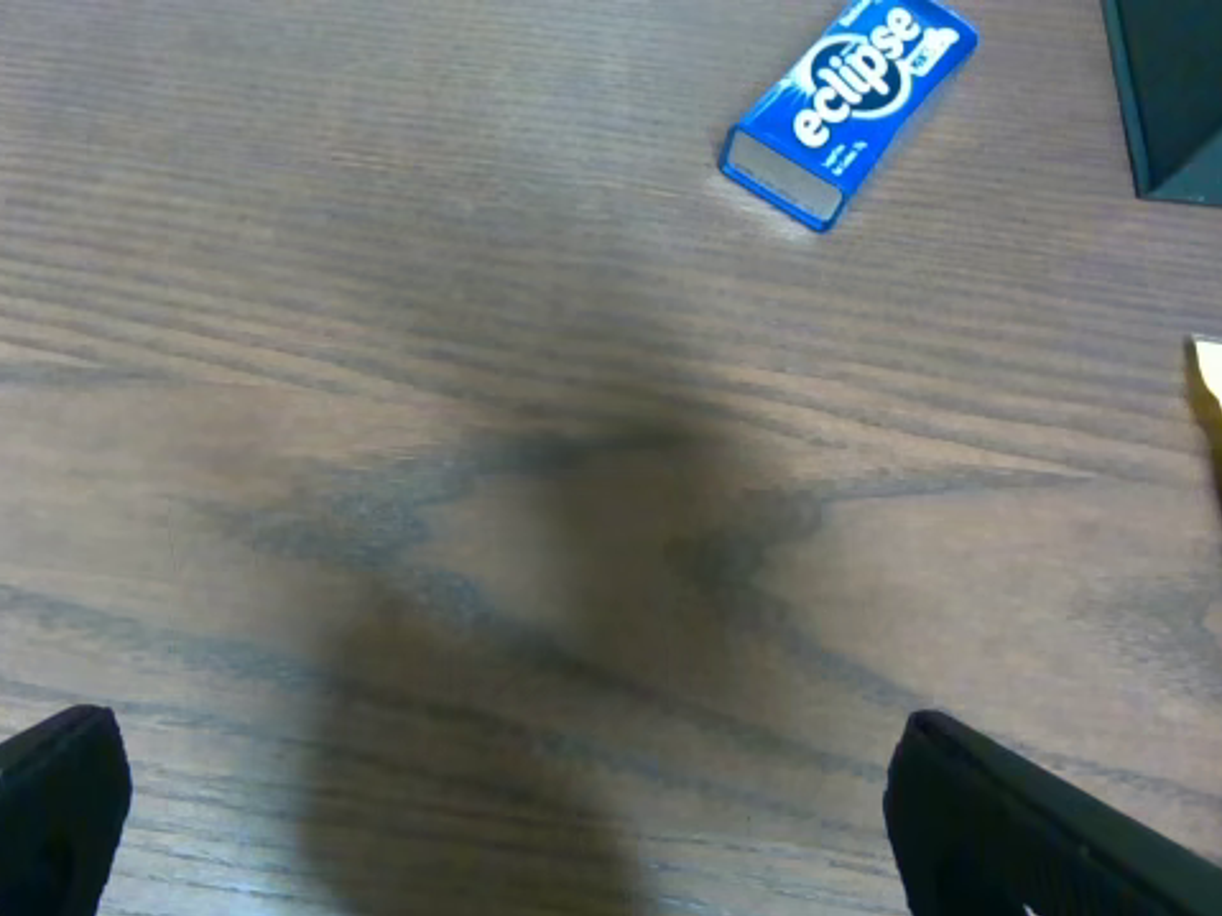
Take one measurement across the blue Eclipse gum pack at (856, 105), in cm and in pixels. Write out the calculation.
True size: about 3.4 cm
Edge pixels: (800, 61), (894, 136)
Apparent size = sqrt((894 - 800)^2 + (136 - 61)^2) = 120 px
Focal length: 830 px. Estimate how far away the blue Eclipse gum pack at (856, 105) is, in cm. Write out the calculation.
Depth = focal length * true size / apparent size = 830 * 3.4 / 120 = 23.5 cm
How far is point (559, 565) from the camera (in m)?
0.206
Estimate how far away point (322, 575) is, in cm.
20.4
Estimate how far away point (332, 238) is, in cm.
24.1
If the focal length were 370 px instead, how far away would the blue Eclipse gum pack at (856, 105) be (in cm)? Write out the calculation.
Depth = focal length * true size / apparent size = 370 * 3.4 / 120 = 10.5 cm
